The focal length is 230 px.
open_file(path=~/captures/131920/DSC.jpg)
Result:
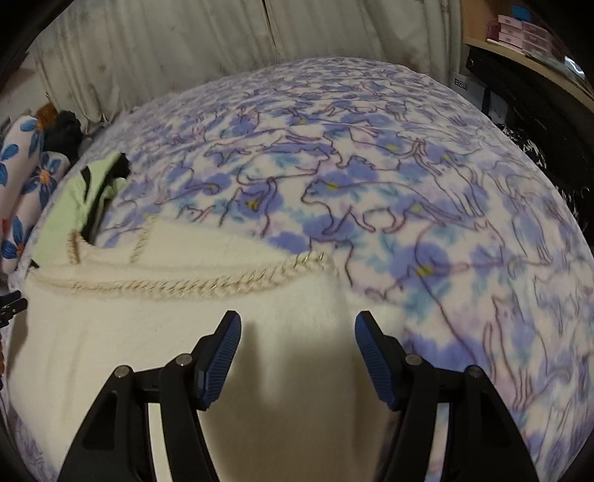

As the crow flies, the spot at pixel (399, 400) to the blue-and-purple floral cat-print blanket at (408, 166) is 0.267 meters.
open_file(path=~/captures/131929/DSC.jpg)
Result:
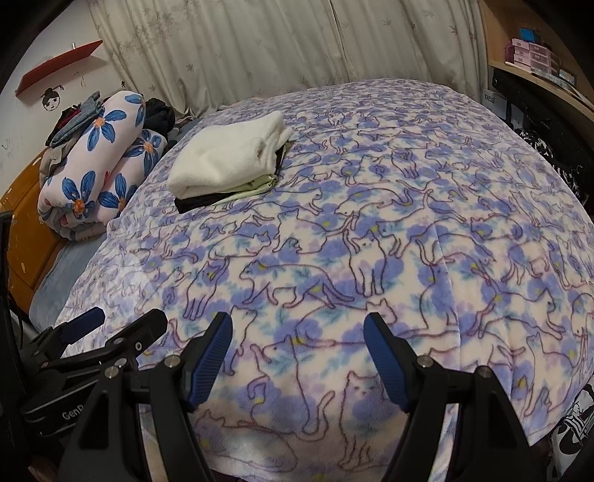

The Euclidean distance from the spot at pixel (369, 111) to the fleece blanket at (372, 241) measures 0.568 meters.
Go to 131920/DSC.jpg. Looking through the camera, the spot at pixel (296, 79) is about 0.507 meters away.
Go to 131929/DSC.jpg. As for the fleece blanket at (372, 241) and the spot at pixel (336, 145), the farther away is the spot at pixel (336, 145).
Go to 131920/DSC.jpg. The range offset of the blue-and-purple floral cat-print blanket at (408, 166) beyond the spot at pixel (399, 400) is 0.189 meters.
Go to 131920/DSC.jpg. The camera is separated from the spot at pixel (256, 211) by 0.233 meters.
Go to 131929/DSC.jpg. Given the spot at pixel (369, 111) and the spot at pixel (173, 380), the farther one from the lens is the spot at pixel (369, 111).
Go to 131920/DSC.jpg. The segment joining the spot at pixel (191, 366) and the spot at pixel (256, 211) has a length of 0.186 meters.
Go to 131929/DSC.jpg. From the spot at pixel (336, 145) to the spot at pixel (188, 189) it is 0.376 meters.
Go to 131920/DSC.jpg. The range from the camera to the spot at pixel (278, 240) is 0.210 meters.
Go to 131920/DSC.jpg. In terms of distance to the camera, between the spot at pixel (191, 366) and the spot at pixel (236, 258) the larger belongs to the spot at pixel (236, 258).
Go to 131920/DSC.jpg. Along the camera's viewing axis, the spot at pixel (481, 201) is 0.199 meters out.
